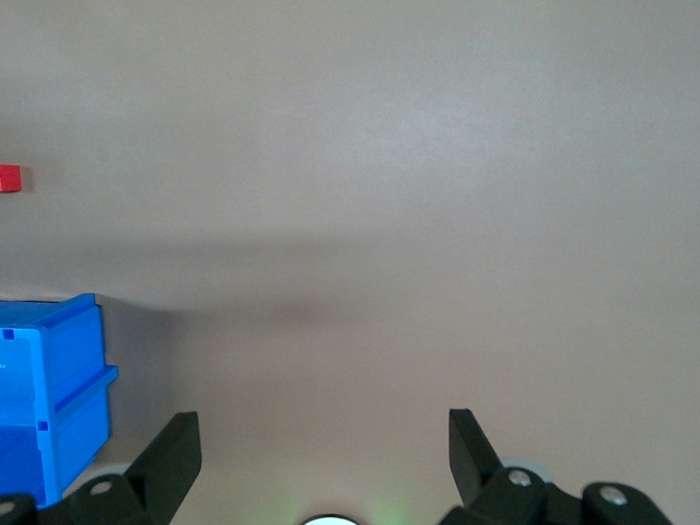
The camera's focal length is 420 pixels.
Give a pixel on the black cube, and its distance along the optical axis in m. No black cube in view, so I can't say.
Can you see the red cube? yes
